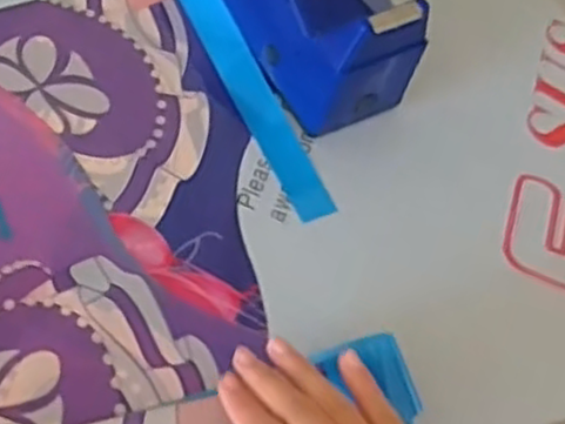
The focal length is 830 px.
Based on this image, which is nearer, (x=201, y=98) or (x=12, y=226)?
(x=12, y=226)

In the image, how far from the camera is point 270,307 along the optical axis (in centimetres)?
48.4

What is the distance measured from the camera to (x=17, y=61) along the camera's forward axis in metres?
0.52

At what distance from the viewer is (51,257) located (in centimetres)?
46.6

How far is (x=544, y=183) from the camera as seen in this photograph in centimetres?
56.6

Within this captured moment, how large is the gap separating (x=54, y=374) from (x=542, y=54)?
1.296 feet

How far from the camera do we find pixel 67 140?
502 mm

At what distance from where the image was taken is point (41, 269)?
0.46 meters

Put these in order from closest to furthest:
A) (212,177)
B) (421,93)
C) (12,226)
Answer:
1. (12,226)
2. (212,177)
3. (421,93)

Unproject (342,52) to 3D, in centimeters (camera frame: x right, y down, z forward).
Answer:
(3.2, -9.0, 48.2)

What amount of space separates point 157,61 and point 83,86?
5.3 centimetres

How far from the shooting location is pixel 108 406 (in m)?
0.44

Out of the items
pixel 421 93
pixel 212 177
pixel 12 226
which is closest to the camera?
pixel 12 226

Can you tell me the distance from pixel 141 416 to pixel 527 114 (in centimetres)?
32.3

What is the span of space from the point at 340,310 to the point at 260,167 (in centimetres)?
9.9

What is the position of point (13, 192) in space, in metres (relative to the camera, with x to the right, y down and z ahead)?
(-0.159, -0.011, 0.477)

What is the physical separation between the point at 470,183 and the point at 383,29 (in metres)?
0.13

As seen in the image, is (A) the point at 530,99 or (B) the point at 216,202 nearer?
(B) the point at 216,202

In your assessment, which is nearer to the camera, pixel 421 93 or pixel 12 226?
pixel 12 226

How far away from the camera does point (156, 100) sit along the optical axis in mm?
531

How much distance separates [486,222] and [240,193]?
14.9 centimetres

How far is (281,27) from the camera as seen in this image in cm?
52.2

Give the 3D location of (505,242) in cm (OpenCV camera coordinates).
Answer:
(12.7, 1.7, 53.8)
